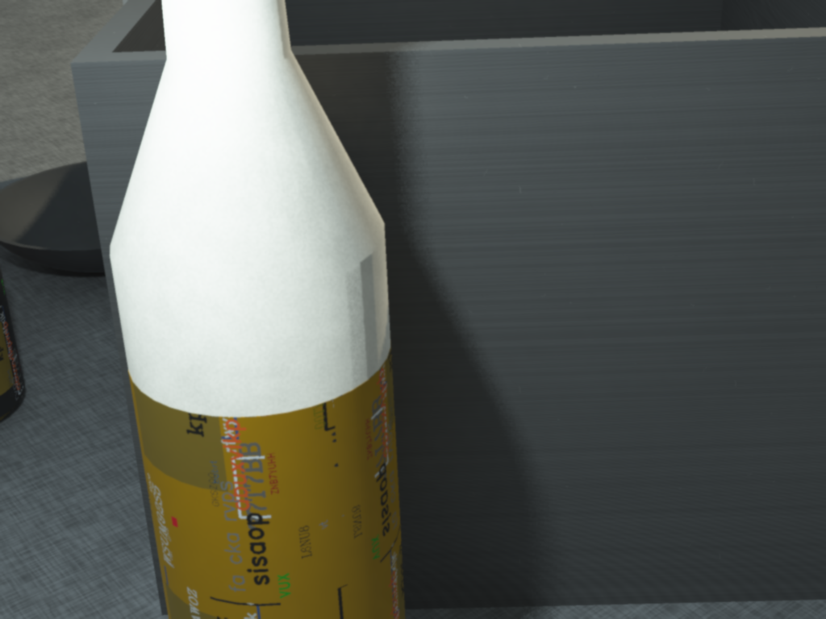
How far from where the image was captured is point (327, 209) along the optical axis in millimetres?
322

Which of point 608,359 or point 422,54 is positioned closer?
point 422,54

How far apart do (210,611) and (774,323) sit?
0.210 m

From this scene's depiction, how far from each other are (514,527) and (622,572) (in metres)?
0.047

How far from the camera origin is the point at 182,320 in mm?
319

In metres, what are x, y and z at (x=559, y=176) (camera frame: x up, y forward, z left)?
(0.043, 0.402, -0.047)

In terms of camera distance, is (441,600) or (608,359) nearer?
(608,359)

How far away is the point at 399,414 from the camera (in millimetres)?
444

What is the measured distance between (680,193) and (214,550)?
18.5cm

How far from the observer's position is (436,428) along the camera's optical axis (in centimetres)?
44.6

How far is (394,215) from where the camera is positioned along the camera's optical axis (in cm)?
40.9

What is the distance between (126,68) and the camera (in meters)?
0.388

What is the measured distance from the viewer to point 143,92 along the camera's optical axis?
1.282ft

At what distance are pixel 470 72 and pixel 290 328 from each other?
0.375 ft

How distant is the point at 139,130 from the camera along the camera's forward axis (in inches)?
15.61

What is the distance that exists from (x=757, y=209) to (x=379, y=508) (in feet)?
0.519

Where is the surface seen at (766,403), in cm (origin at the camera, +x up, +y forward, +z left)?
(-3.3, 44.0, -12.5)

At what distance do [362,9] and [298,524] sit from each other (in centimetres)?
48.7

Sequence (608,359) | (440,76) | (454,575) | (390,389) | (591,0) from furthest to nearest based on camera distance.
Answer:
(591,0) → (454,575) → (608,359) → (440,76) → (390,389)

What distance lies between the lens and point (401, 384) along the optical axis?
438 millimetres

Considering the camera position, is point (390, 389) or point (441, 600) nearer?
point (390, 389)

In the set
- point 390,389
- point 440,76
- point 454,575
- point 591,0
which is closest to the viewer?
point 390,389

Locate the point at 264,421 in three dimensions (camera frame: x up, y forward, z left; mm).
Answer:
(-30, 330, 39)
